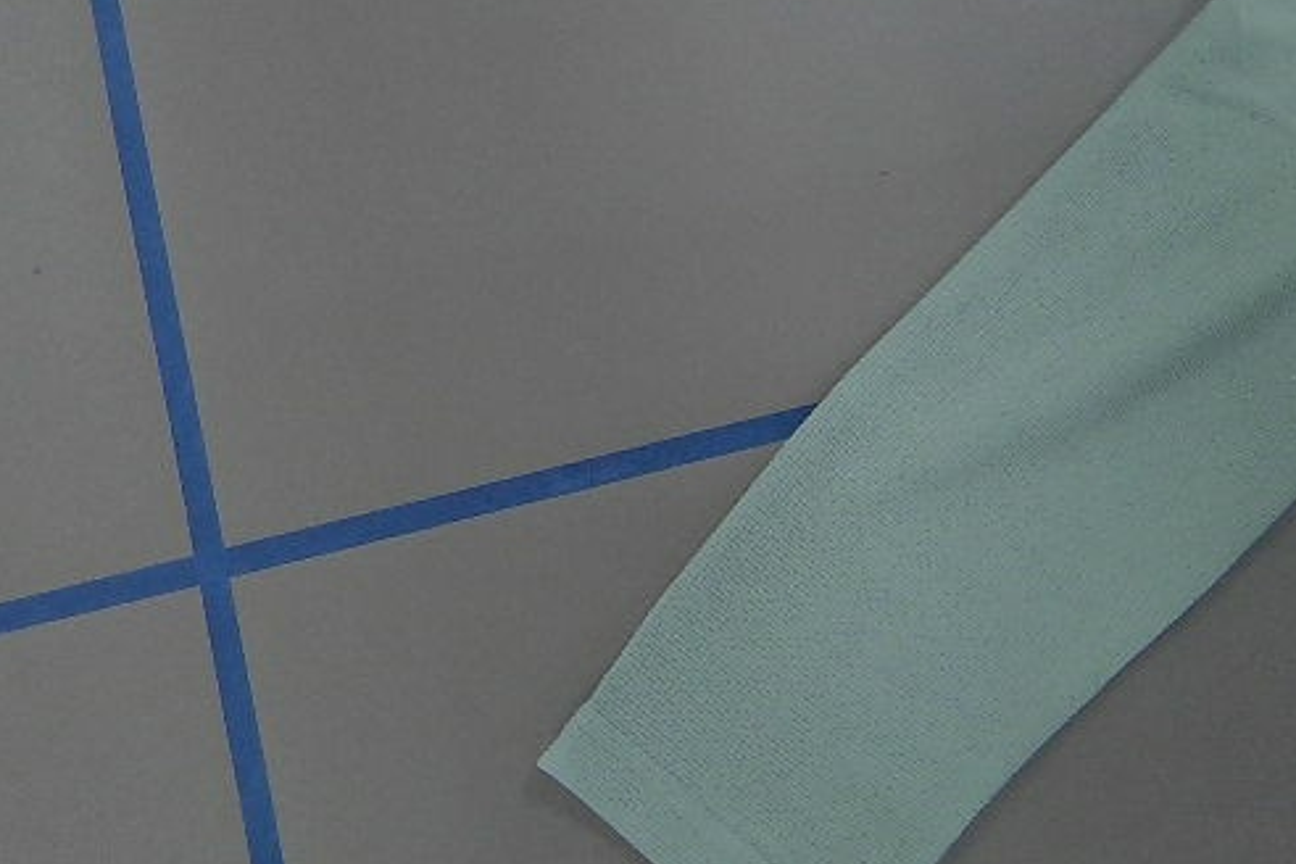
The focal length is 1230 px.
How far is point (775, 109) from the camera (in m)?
0.444
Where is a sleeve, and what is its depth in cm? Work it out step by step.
Pixel: (1047, 462)
Opposite edges: (989, 233), (1285, 506)
Size in the image = √((1285 − 989)² + (506 − 233)²) = 403 px
Real size ≈ 13.9 cm
Distance = focal length × real size / size in the image = 1230 × 13.9 / 403 = 42.4 cm
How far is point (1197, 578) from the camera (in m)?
0.420
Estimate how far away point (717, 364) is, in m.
0.428
